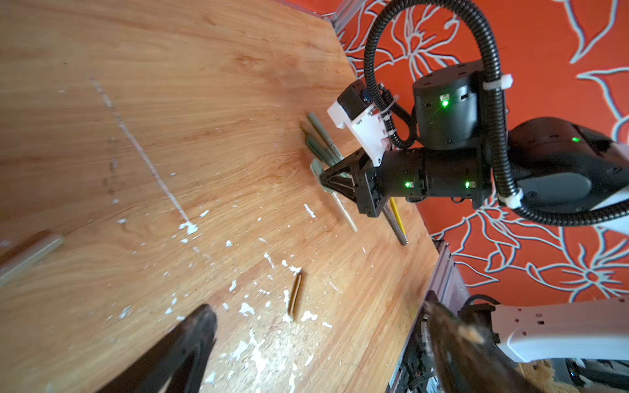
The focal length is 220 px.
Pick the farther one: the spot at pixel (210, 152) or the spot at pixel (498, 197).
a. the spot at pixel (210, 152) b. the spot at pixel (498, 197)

a

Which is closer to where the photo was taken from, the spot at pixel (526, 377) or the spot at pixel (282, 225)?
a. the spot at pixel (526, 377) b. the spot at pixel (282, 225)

b

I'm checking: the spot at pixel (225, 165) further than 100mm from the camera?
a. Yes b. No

a

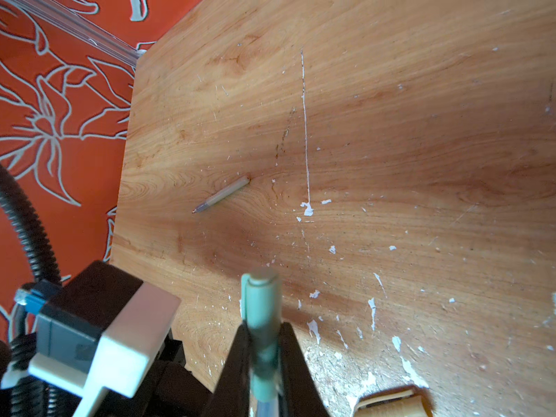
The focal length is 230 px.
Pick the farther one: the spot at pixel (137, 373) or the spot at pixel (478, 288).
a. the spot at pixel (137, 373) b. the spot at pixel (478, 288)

b

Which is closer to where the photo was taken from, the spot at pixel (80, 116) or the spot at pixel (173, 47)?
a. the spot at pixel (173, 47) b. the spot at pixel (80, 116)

a

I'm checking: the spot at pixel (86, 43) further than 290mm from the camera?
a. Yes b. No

a

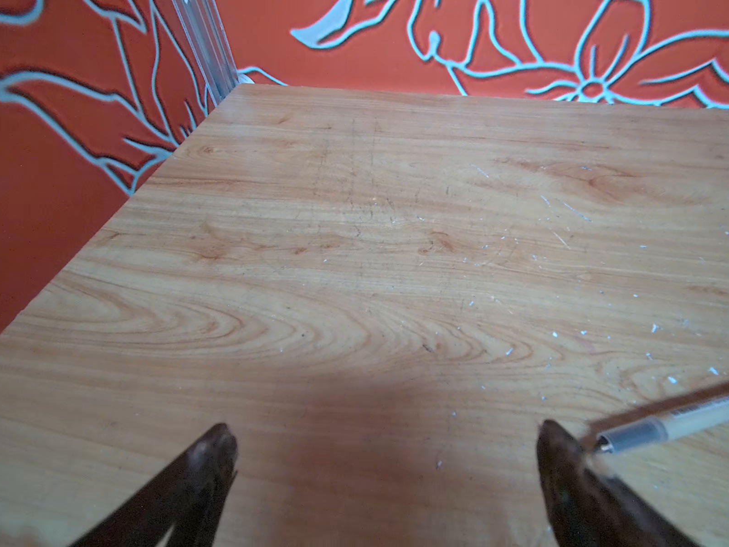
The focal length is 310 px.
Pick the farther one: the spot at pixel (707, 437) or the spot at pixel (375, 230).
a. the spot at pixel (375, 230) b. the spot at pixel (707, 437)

a

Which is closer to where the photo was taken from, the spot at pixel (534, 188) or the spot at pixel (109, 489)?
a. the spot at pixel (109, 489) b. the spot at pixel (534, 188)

a

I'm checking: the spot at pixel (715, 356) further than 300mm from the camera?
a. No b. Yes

a

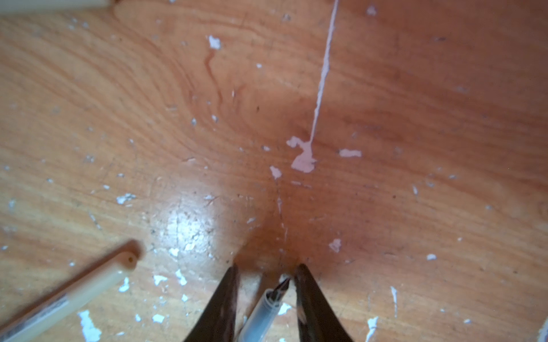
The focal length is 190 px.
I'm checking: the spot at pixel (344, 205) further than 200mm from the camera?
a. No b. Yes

a

